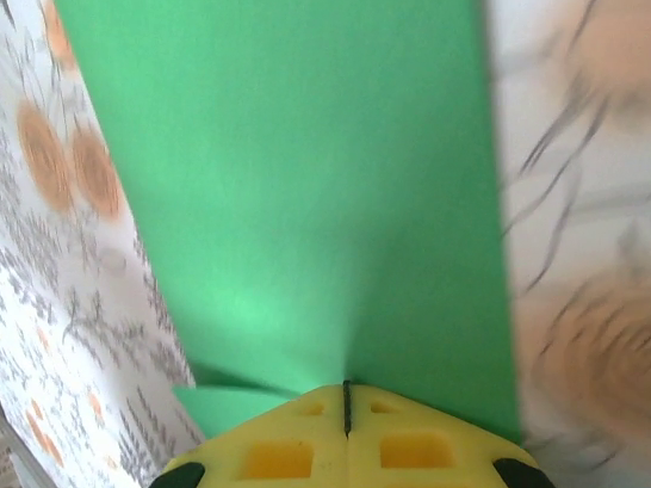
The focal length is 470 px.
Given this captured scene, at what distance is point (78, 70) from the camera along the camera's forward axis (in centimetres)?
12.7

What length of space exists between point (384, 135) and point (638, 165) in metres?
0.033

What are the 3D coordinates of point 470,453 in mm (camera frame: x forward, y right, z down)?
(64, 20, 29)

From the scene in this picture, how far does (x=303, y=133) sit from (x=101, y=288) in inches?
4.99

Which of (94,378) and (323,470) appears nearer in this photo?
(323,470)

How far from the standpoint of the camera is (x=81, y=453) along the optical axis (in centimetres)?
30.6

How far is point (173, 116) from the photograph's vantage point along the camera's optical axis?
0.339 feet

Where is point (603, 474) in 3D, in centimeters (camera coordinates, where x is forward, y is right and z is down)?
(6.3, 3.9, 3.2)

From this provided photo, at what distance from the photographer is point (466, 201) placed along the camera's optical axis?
63 mm

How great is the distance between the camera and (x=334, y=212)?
80mm

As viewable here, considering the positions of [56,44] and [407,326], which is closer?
[407,326]

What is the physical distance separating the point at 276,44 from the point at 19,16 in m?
0.113

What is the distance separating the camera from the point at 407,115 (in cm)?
6.4

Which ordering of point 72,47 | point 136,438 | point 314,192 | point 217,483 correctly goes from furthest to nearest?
point 136,438, point 72,47, point 314,192, point 217,483

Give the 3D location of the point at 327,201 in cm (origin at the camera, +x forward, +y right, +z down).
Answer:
(8.1, 0.0, -0.7)

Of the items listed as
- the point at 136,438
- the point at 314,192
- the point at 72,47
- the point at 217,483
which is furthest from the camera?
the point at 136,438

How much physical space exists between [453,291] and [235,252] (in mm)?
53

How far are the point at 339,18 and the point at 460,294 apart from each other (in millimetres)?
44

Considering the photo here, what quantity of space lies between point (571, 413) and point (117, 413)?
0.208 meters

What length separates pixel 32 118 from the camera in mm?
162

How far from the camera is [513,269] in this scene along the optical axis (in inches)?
2.44

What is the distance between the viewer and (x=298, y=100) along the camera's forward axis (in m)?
0.077

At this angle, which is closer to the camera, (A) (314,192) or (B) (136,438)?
(A) (314,192)
